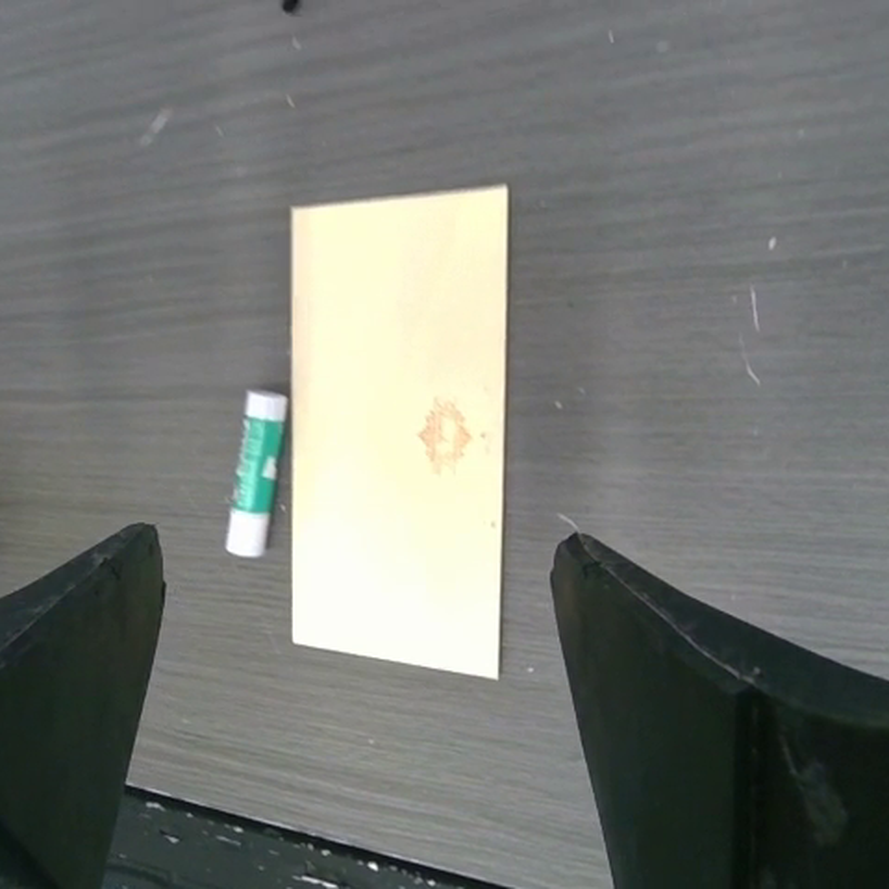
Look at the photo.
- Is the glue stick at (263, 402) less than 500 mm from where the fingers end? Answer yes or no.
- Yes
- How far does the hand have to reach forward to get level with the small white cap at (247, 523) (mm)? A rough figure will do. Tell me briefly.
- 148 mm more.
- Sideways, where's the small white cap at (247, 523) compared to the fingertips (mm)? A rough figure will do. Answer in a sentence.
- I'd say 58 mm to the left.
